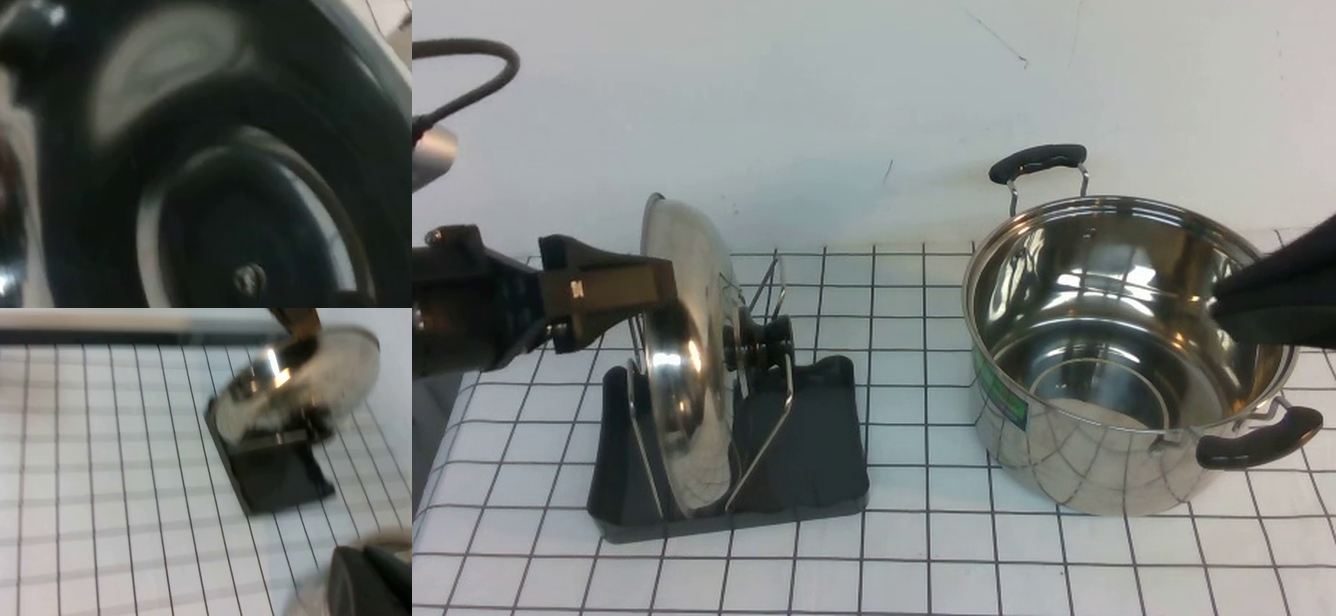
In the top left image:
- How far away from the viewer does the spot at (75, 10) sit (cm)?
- 21.5 cm
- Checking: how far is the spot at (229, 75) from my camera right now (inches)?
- 7.9 in
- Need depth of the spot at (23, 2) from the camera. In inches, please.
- 8.6 in
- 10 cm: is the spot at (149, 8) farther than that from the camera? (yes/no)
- yes
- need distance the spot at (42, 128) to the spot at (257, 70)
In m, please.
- 0.083 m
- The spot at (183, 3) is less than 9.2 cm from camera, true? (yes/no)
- no
